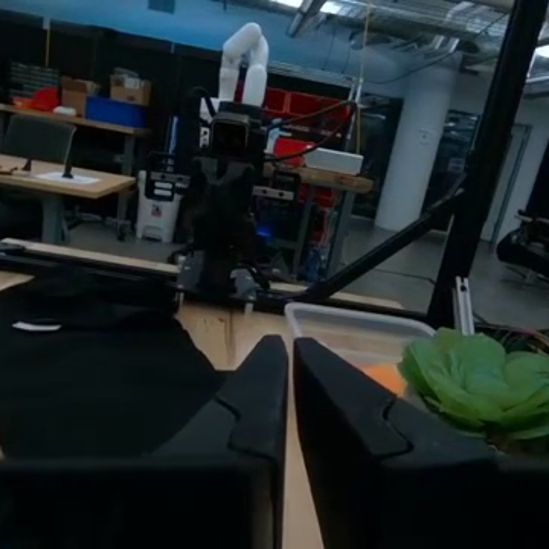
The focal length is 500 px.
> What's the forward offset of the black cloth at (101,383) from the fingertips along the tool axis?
approximately 32.0 centimeters
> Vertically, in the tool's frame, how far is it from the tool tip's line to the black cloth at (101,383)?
down by 20.4 centimeters
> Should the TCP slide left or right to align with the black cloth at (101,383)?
left
